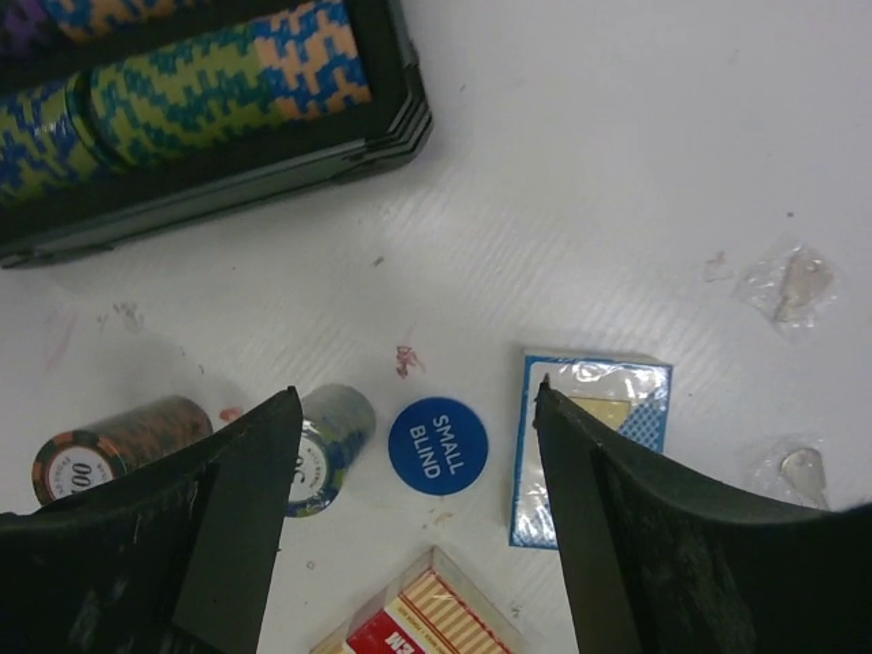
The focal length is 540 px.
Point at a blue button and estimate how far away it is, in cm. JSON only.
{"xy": [438, 443], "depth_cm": 26.2}
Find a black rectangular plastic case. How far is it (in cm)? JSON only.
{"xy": [361, 142], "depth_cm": 20.2}
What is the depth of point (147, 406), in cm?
25.1
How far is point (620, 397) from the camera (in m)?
0.237
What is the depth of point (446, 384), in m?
0.262
